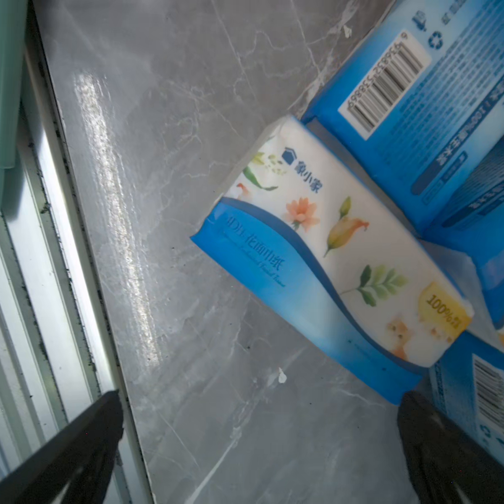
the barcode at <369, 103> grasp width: 19mm
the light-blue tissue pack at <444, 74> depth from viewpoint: 135mm
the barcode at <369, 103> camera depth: 133mm
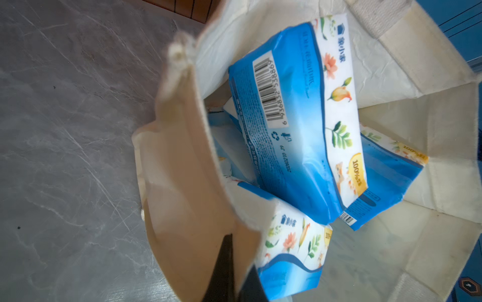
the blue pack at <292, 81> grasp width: 87mm
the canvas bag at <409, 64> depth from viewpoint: 132mm
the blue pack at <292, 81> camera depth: 102mm
